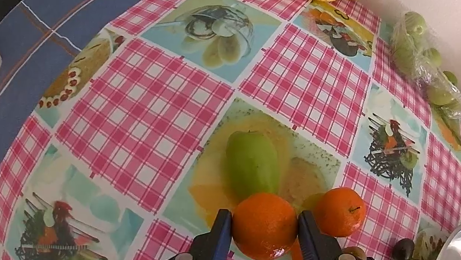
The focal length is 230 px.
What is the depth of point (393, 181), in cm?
21.8
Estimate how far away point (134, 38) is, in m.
0.182
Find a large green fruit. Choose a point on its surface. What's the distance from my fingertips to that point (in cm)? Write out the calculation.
Where the fingertips would meet: at (261, 214), depth ~ 13.1 cm
Large green fruit: at (251, 154), depth ~ 14.8 cm
Ahead = object depth - fingertip depth = 14.8 - 13.1 = 1.7 cm
Right of the fingertips ~ -0.7 cm
Down from the fingertips ~ -3.5 cm
Distance = sqrt(ahead**2 + right**2 + down**2) = sqrt(1.7**2 + (-0.7)**2 + (-3.5)**2) = 4.0 cm
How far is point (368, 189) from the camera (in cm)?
20.6
